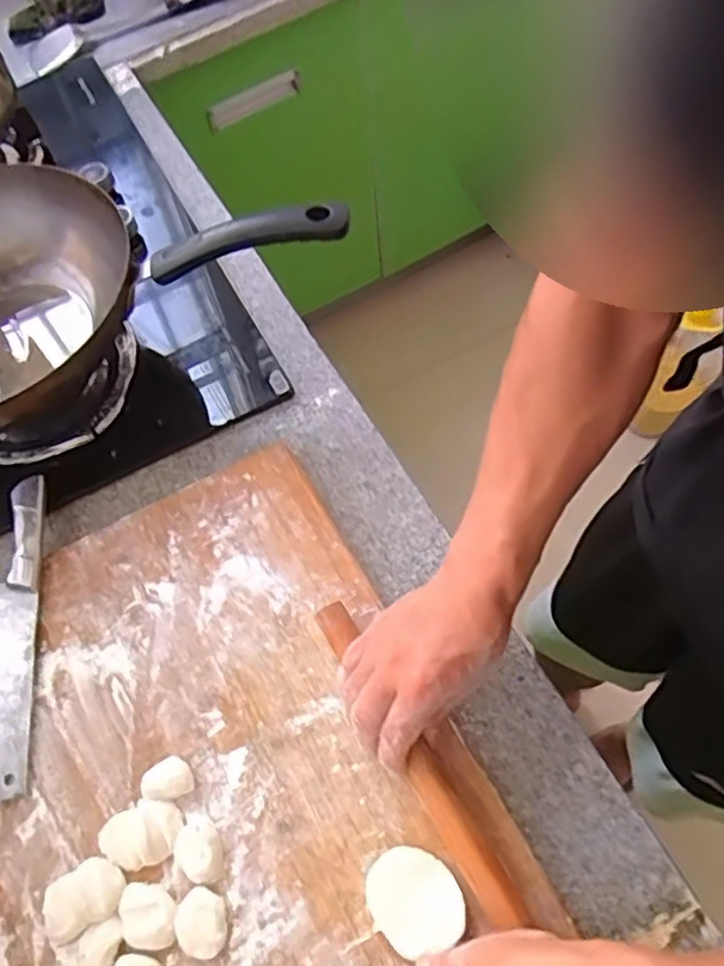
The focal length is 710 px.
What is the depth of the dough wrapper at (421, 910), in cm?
47.8
